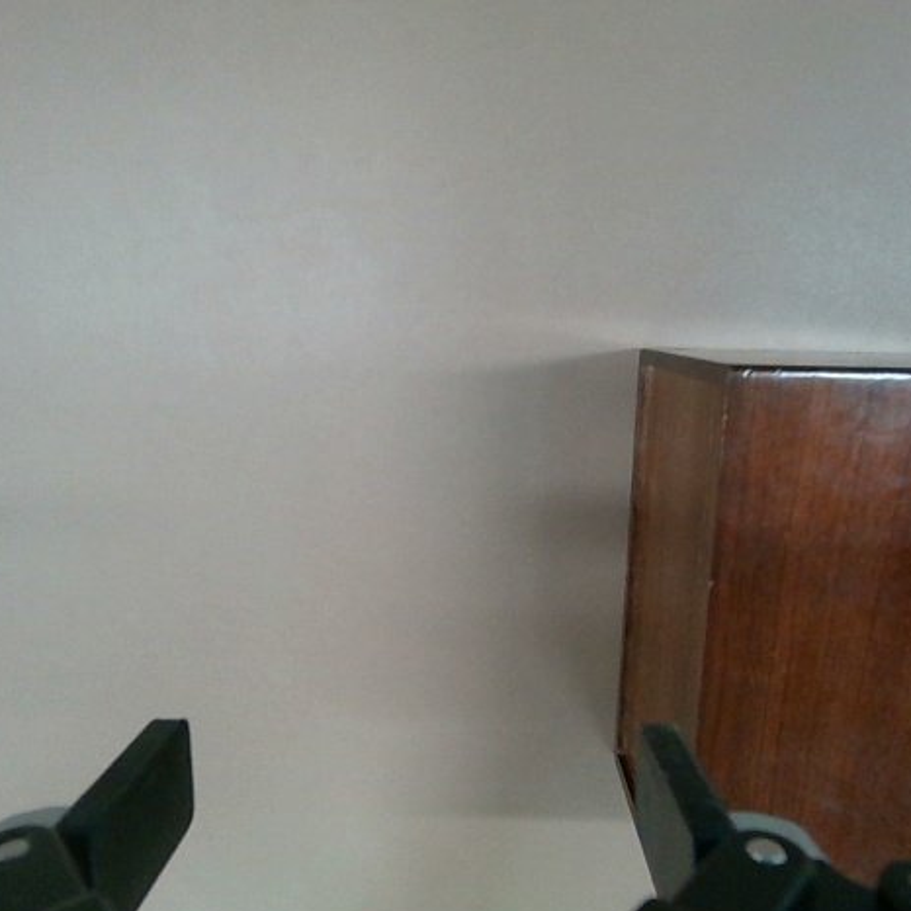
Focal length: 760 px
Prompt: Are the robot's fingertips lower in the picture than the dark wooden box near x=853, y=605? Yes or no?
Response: yes

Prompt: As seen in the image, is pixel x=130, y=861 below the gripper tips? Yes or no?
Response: yes

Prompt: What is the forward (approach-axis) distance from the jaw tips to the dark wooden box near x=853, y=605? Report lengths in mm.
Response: about 232 mm

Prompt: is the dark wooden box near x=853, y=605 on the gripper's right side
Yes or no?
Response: yes

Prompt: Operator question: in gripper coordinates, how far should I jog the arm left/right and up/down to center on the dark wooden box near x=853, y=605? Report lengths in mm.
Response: right by 216 mm, down by 25 mm

